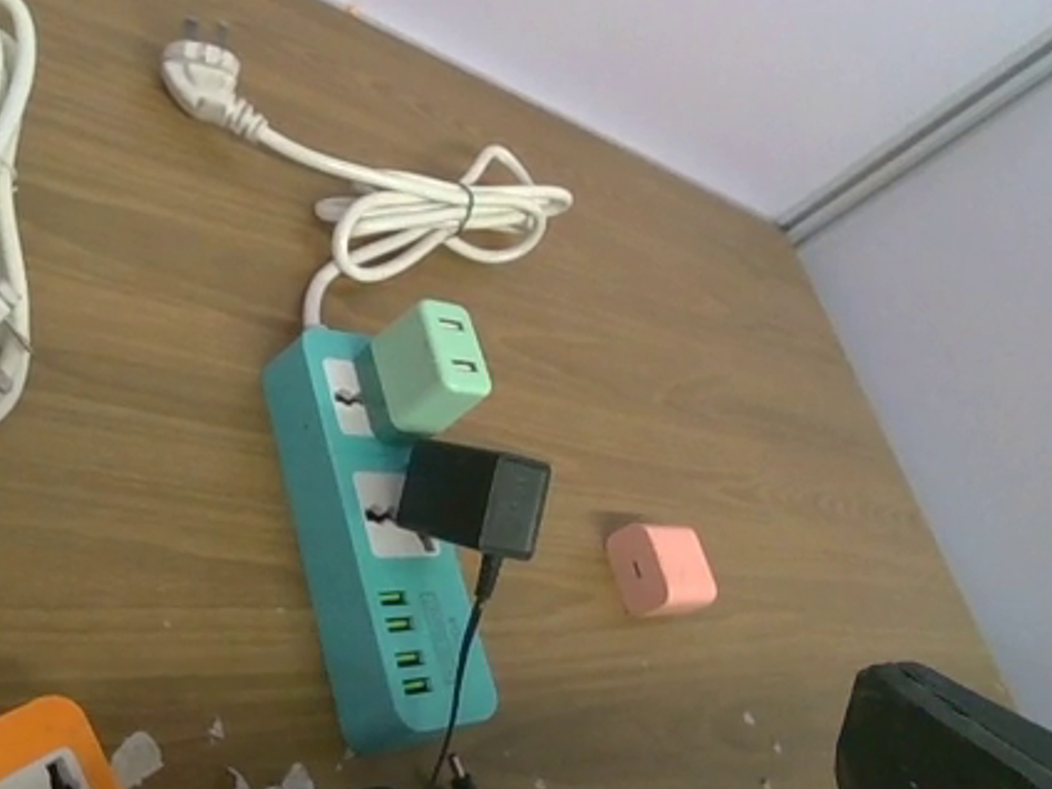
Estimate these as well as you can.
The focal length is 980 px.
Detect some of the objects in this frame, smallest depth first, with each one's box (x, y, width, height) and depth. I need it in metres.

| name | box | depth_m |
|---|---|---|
| black power adapter | [394, 439, 157, 161] | 0.323 |
| teal power strip | [263, 328, 233, 426] | 0.345 |
| green charger cube | [357, 300, 134, 139] | 0.357 |
| pink charger cube | [605, 524, 112, 94] | 0.462 |

